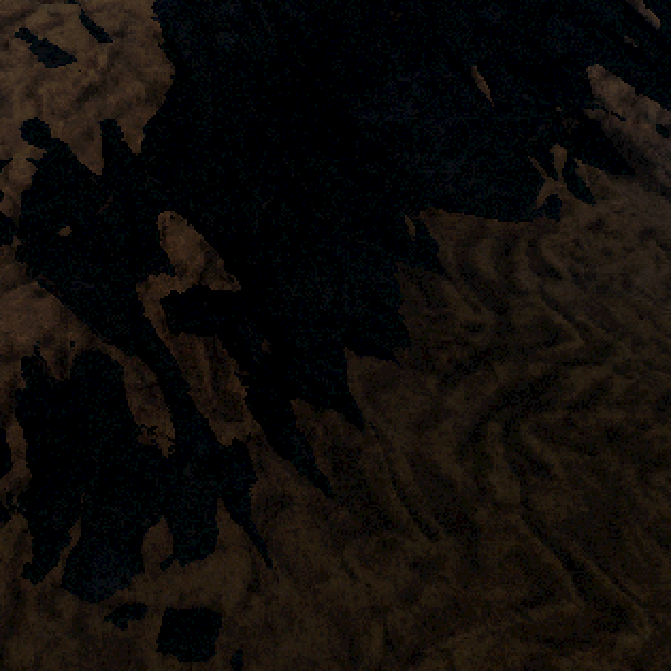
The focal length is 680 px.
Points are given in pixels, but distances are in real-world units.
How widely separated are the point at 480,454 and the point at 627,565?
608mm

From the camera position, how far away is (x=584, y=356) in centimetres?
371

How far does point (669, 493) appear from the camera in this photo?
3.13 meters

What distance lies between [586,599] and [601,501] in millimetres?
450

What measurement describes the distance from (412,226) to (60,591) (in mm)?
2682

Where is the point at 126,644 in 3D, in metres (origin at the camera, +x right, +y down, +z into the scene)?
(-0.65, 0.92, 2.18)

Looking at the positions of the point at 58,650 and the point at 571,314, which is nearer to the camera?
the point at 58,650

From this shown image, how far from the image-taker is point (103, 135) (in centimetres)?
272

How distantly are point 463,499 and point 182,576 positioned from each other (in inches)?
47.8

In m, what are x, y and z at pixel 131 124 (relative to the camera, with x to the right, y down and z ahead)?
(-0.89, -0.92, 2.79)

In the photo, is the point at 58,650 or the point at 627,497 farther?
the point at 627,497

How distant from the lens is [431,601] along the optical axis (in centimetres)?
266

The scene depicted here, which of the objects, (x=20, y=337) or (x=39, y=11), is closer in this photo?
(x=20, y=337)

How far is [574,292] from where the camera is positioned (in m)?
4.07

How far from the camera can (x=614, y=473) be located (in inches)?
125

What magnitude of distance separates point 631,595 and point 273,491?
1264 millimetres

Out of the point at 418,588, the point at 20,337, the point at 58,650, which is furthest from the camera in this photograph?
the point at 418,588

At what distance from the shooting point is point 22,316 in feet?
7.84

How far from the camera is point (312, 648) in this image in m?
2.40

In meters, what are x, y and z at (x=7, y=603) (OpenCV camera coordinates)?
(-1.00, 0.80, 2.09)

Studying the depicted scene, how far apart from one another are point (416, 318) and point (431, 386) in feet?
1.47

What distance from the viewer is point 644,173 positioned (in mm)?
4811

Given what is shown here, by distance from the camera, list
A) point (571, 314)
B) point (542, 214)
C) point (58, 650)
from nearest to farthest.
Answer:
point (58, 650), point (571, 314), point (542, 214)
